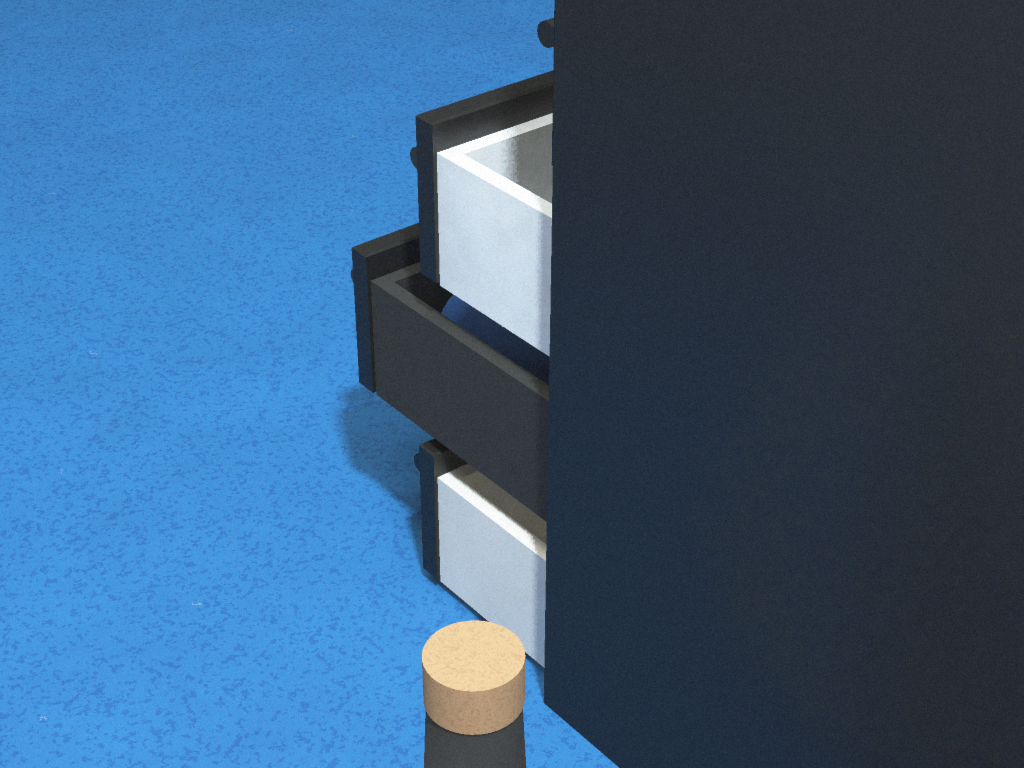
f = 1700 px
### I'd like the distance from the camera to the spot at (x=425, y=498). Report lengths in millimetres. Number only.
844

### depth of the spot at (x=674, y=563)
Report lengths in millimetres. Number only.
677

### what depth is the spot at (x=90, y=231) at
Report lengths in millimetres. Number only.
1190

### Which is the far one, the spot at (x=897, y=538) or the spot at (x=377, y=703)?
spot at (x=377, y=703)

